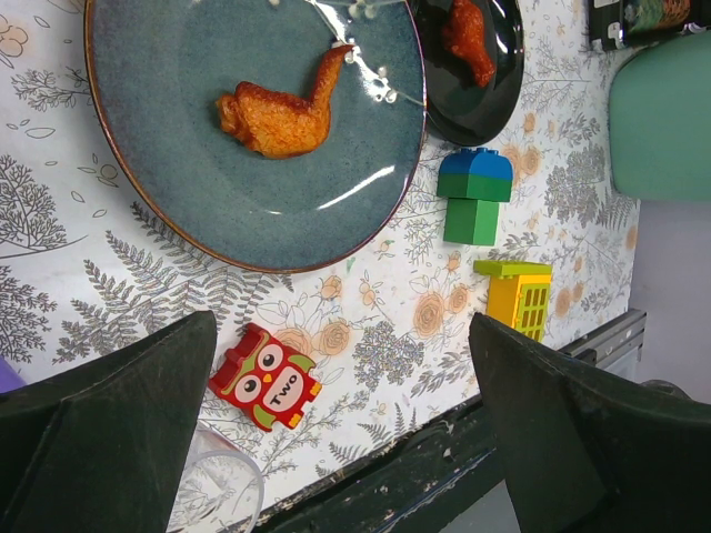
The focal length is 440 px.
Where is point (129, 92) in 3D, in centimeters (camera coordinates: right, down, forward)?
(-10.1, -8.3, 20.1)

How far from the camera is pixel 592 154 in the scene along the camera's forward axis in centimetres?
54.1

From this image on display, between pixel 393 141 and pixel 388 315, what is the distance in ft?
0.456

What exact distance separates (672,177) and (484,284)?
29.9 cm

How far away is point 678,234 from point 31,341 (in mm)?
833

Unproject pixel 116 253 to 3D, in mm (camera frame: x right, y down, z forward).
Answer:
(-121, -9, 227)

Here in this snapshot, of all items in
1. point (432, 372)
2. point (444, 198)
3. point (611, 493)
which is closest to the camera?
point (611, 493)

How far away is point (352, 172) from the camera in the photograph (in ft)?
0.977

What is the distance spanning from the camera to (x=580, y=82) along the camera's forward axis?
49.4 centimetres

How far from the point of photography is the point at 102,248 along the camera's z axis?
0.222 meters

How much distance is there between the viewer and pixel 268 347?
27.3 cm

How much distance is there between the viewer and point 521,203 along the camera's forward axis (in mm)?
458

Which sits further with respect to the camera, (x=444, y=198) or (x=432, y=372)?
(x=432, y=372)

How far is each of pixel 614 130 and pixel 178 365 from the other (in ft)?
2.030

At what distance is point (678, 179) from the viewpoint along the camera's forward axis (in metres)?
0.519

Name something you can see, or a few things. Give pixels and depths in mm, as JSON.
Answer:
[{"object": "blue plate", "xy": [166, 189], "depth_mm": 216}]

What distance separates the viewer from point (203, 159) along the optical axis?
23.6 centimetres

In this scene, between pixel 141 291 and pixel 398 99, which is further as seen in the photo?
pixel 398 99
